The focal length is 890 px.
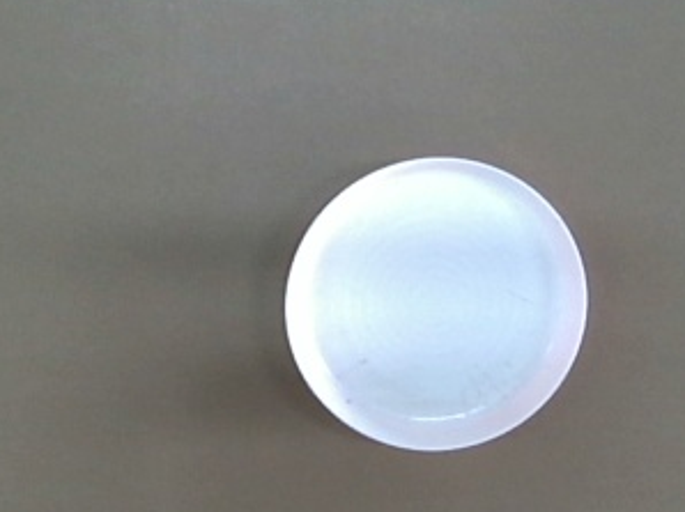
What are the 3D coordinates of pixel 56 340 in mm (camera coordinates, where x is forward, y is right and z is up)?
(564, -183, -55)

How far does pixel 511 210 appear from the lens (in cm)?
54.8

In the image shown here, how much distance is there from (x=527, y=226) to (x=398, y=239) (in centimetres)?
7.9

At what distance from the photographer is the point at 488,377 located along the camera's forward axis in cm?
57.1

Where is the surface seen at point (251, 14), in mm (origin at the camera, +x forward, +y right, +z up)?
(533, -55, 144)

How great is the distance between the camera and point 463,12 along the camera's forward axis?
537 mm

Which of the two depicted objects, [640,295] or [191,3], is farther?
[640,295]

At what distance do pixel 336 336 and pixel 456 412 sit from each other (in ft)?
0.30

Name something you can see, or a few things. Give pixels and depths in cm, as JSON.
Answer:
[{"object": "pink plate", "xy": [435, 304], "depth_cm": 56.3}]

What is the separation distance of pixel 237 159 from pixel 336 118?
6.6 cm

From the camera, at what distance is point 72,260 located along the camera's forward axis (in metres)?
0.56

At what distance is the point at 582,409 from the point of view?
584 mm

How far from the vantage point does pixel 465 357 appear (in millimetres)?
569

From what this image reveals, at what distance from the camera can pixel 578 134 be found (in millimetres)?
552

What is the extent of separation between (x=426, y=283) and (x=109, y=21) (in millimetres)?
251

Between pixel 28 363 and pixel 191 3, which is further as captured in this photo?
pixel 28 363

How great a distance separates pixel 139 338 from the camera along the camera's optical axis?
565 millimetres
